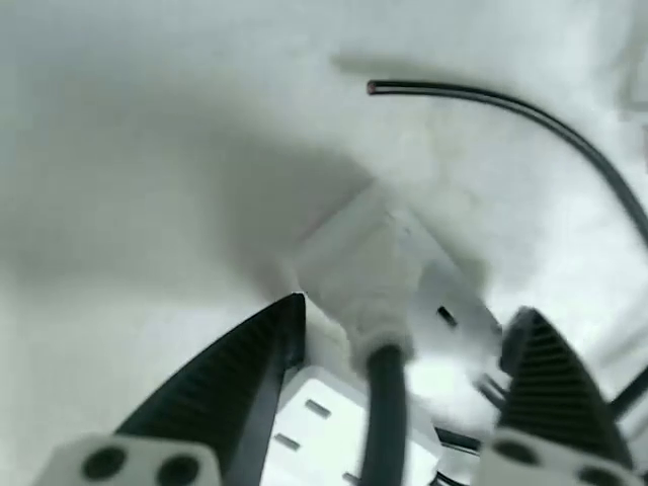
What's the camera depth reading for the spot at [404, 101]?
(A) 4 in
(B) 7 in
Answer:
(A)
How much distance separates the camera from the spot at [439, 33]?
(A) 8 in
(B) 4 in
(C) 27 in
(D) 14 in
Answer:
(B)
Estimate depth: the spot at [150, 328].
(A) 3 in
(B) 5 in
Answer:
(B)
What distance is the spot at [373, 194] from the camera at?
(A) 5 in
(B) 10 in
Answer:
(A)
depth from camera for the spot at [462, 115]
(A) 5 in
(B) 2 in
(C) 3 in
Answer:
(A)
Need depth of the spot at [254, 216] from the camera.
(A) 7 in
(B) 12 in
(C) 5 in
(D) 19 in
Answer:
(C)
